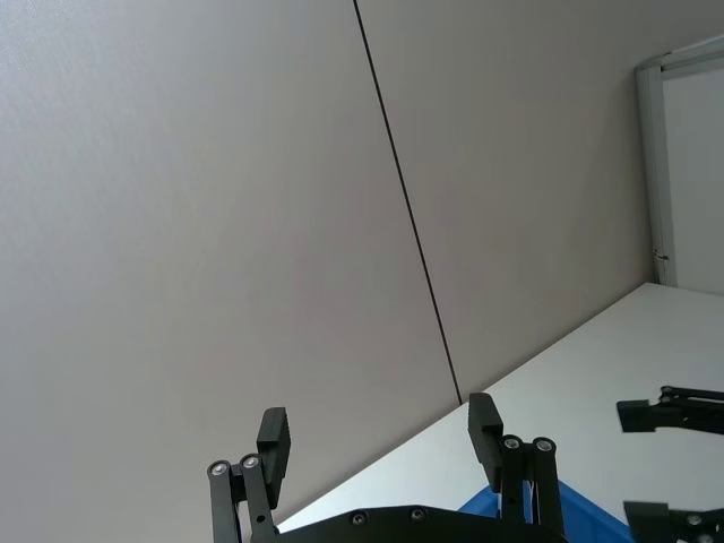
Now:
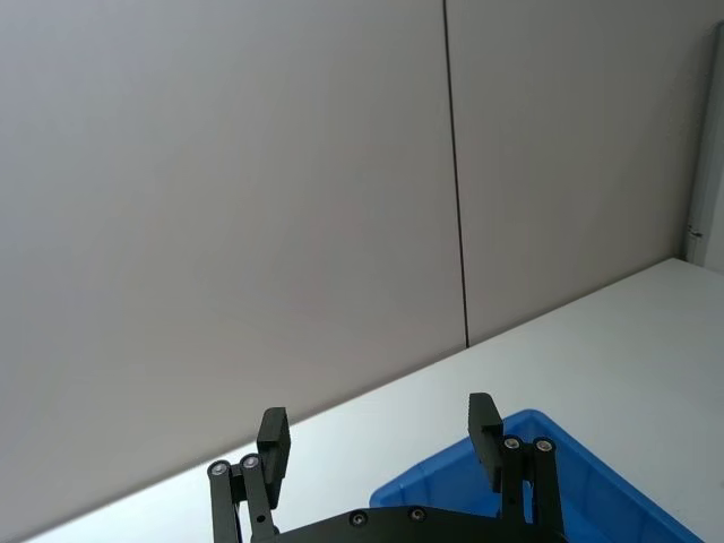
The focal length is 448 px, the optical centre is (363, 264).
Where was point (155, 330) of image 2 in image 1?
[141, 436]
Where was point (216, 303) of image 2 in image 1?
[201, 398]
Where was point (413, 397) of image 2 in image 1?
[413, 464]
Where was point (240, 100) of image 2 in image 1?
[202, 201]
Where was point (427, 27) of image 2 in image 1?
[369, 111]
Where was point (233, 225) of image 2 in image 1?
[209, 319]
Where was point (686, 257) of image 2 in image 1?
[659, 280]
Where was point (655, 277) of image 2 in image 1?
[633, 304]
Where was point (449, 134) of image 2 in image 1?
[406, 201]
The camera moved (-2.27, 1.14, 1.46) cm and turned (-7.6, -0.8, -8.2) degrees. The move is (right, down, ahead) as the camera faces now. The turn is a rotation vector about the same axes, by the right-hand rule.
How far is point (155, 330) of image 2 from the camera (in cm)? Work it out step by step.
In image 1: (141, 436)
Lens distortion: small
Without the rotation = (141, 436) rotated by (7.6, 0.8, 8.2) degrees = (139, 339)
Shift in x = 139 - 155 = -16 px
Pixels from centre = 139 - 363 = -224 px
Depth = (focal length · move right - pixels from centre · move ahead) / shift = (448 · (-2.27) - (-224) · 1.46) / (-16) = (-1016.96 - (-327.04)) / (-16) = -689.92 / (-16) = 43.1 cm
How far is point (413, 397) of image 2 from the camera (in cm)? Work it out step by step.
In image 1: (413, 464)
Lens distortion: small
Without the rotation = (413, 464) rotated by (7.6, 0.8, 8.2) degrees = (393, 402)
Shift in x = 393 - 413 = -20 px
Pixels from centre = 393 - 363 = 30 px
Depth = (focal length · move right - pixels from centre · move ahead) / shift = (448 · (-2.27) - 30 · 1.46) / (-20) = (-1016.96 - 43.8) / (-20) = -1060.76 / (-20) = 53.0 cm
